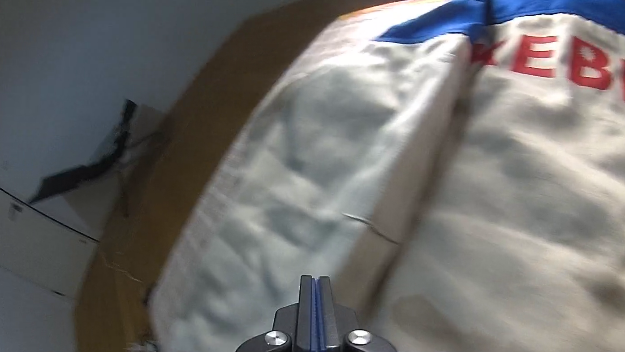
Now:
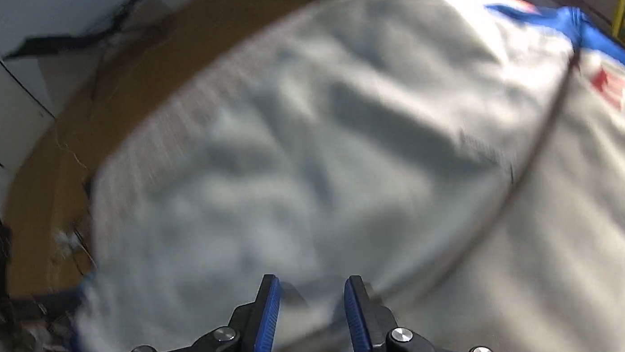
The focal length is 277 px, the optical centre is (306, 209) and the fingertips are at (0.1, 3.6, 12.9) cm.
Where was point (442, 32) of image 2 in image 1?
[337, 103]
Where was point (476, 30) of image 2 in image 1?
[364, 82]
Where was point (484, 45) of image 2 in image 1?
[374, 96]
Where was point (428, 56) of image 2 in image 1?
[331, 138]
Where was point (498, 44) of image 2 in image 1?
[387, 86]
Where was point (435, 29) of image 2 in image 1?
[331, 102]
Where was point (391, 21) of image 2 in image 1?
[297, 114]
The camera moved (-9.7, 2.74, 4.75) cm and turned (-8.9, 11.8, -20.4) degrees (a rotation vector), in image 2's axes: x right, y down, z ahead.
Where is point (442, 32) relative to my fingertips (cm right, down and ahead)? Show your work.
Match in image 1: (337, 103)
Lens distortion: too large to triangulate
Depth by eye ≈ 18.5 cm
Right of the camera ≈ 11.9 cm
Down from the camera ≈ -15.5 cm
From the fingertips = (right, down, depth) − fingertips = (11.9, -15.5, 18.5) − (0.1, 3.6, 12.9) = (11.8, -19.1, 5.6) cm
If I closed now, would that point be between the fingertips? no
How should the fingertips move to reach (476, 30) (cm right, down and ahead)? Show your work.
Match in image 1: (364, 82)
Lens distortion: too large to triangulate
Depth by eye ≈ 17.5 cm
Right of the camera ≈ 15.2 cm
Down from the camera ≈ -16.0 cm
From the fingertips = (right, down, depth) − fingertips = (15.2, -16.0, 17.5) − (0.1, 3.6, 12.9) = (15.1, -19.6, 4.6) cm
If I closed now, would that point be between the fingertips? no
